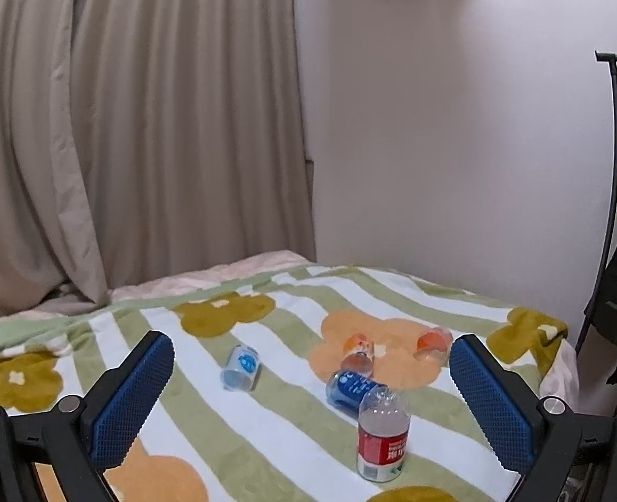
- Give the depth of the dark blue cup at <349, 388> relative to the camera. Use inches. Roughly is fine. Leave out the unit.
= 18
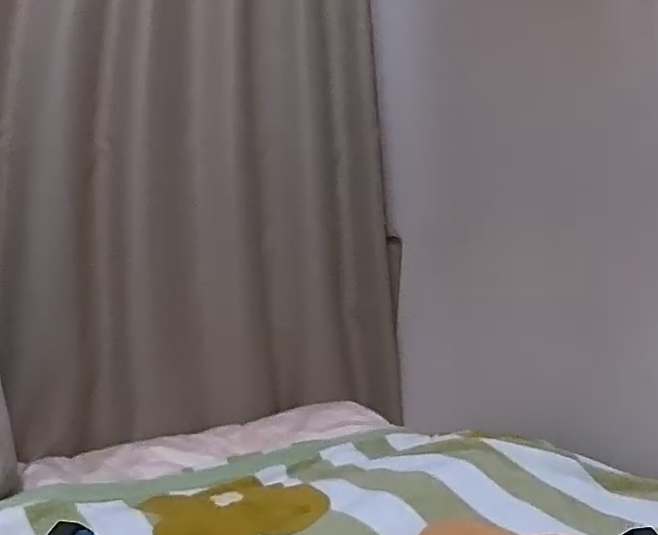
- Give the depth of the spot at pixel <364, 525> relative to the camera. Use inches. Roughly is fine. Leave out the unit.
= 27
